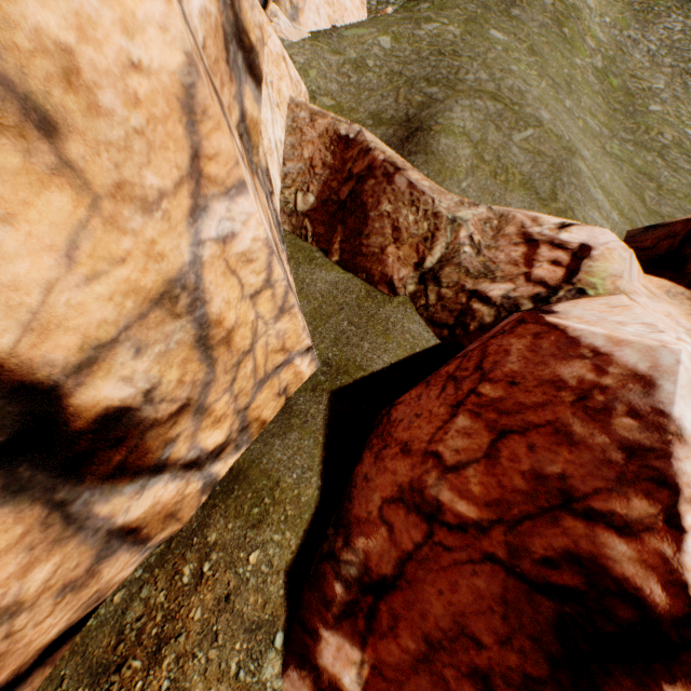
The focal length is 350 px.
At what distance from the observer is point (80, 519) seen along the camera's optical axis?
4262 mm

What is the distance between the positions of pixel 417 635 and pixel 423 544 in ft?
3.36

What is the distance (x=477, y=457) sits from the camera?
502 cm

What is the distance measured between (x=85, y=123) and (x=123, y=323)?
183 cm

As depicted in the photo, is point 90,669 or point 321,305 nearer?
point 90,669

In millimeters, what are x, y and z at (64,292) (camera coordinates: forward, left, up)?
(3076, 2504, 476)

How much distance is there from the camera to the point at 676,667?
10.2 ft

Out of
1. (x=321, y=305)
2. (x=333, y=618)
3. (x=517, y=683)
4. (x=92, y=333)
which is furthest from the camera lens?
(x=321, y=305)

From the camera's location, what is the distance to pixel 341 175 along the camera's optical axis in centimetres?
1201

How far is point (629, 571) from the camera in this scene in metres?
3.43

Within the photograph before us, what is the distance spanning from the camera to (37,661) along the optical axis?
15.9 ft

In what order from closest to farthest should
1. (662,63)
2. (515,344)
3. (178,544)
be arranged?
(515,344) < (178,544) < (662,63)

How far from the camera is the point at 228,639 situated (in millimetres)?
5012

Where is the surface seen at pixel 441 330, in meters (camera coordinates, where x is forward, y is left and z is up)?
(8.92, -2.47, 0.38)

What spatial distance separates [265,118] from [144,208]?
31.9 ft

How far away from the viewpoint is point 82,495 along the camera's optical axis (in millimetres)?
4141

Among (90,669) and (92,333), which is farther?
(90,669)

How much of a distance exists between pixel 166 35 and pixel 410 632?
7275 millimetres

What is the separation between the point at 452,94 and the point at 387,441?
15542mm

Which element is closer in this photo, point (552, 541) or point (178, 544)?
point (552, 541)

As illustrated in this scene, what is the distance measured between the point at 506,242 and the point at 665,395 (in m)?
6.27

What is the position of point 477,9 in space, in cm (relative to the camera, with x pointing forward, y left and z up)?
(2166, -829, 2108)

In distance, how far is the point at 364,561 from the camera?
16.8ft
